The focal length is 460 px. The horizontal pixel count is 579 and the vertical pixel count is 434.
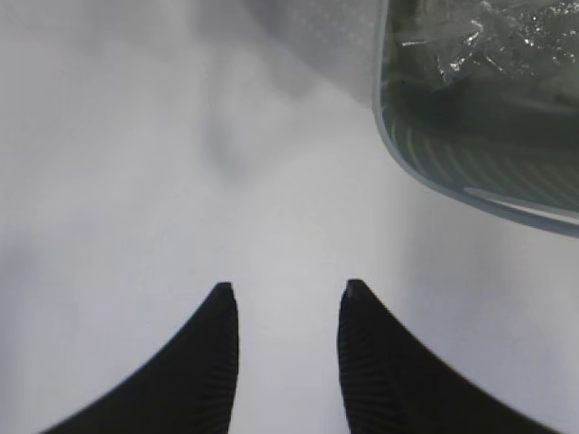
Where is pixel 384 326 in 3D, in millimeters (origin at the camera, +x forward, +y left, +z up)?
(93, -19, -22)

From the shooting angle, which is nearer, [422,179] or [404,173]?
[422,179]

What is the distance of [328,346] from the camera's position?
27.3 cm

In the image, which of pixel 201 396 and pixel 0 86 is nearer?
pixel 201 396

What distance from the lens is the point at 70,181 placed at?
264 millimetres

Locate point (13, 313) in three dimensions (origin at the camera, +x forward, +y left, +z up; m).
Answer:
(0.286, 0.167, -0.058)

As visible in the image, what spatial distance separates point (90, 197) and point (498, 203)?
0.213 meters

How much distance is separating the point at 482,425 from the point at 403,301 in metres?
0.204

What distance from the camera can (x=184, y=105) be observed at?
0.814 feet

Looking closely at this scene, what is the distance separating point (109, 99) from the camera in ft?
0.823

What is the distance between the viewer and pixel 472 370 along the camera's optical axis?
268 millimetres

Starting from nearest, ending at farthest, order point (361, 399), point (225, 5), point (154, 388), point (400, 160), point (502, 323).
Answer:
point (154, 388), point (361, 399), point (400, 160), point (225, 5), point (502, 323)

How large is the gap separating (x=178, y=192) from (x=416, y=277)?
140 millimetres

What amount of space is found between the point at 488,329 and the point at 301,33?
189mm

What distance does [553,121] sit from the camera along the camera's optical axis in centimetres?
22.9

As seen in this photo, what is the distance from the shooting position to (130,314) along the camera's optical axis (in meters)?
0.279

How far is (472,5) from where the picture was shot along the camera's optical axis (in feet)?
0.629

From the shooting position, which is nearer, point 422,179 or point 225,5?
point 422,179

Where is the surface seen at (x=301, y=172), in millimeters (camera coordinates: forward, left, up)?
(251, -6, 24)

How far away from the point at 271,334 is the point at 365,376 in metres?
0.189

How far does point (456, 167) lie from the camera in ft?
0.629

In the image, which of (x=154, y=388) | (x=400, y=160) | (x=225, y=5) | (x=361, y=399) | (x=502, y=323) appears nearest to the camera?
(x=154, y=388)

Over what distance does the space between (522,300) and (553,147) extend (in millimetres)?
84
